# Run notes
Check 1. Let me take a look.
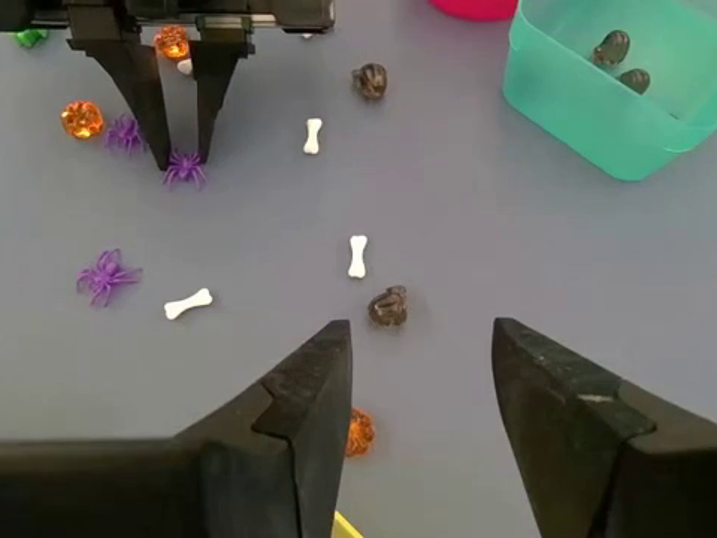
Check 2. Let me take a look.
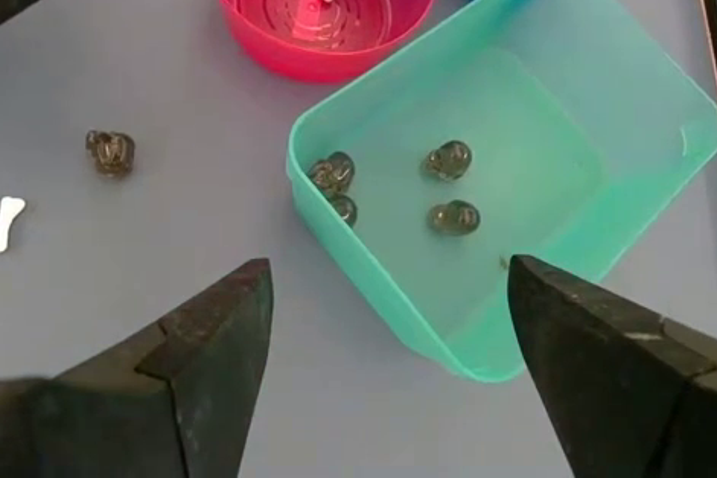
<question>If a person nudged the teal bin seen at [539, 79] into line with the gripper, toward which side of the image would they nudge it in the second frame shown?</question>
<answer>left</answer>
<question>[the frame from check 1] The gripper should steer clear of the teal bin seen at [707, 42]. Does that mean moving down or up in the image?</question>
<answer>down</answer>
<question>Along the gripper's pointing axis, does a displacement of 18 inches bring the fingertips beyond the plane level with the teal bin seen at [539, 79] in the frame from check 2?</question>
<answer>Yes.</answer>
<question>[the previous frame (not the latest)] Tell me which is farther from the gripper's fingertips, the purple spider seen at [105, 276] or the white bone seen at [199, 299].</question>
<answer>purple spider</answer>
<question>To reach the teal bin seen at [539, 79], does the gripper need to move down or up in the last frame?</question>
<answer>up</answer>
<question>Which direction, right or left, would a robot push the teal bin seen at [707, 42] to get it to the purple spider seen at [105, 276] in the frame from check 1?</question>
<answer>left</answer>
